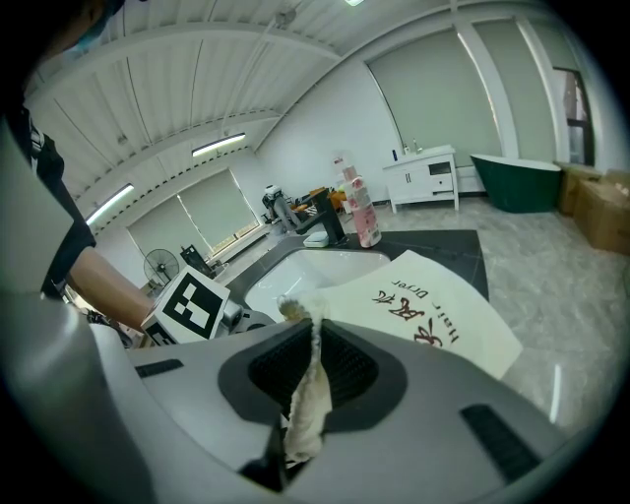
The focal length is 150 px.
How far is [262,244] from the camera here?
4.065 metres

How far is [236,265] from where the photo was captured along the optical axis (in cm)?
359.4

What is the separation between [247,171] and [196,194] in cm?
175.2

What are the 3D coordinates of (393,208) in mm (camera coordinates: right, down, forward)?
(1228, -662, 2189)

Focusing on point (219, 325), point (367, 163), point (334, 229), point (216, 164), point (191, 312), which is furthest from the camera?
point (216, 164)

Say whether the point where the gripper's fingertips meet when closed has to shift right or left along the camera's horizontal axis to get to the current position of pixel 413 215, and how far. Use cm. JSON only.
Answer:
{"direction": "right", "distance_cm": 142.0}

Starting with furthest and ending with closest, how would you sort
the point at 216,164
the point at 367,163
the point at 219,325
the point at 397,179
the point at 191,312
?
the point at 216,164 → the point at 367,163 → the point at 397,179 → the point at 219,325 → the point at 191,312

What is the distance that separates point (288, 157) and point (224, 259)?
3490mm

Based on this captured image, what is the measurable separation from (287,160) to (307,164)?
0.729 metres

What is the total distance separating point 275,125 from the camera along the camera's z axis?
123.64 inches

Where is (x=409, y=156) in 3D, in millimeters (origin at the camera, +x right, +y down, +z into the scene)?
(1417, -1420, 1823)

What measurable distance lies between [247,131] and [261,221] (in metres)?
2.764

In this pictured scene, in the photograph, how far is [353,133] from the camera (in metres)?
2.270

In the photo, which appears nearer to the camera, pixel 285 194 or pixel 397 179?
pixel 397 179

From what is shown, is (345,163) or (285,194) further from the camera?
(285,194)

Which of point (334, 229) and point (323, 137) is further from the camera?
point (323, 137)

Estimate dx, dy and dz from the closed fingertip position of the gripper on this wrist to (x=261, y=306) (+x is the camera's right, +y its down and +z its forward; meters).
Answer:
(-0.168, 0.128, 0.332)

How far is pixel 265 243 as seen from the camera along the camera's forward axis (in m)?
4.035

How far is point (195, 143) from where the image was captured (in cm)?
220.4

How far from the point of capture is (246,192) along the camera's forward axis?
14.458 feet

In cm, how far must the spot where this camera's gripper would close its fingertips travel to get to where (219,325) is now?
11.6

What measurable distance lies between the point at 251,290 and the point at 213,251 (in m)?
4.553

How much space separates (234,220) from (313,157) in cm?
308.6

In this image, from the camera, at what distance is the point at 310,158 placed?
3206mm

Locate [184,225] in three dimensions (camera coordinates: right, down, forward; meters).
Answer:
(-3.757, -0.671, 3.396)

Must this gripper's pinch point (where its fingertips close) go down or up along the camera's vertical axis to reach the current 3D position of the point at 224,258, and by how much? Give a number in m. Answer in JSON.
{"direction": "down", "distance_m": 0.219}

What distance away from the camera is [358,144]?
7.704 feet
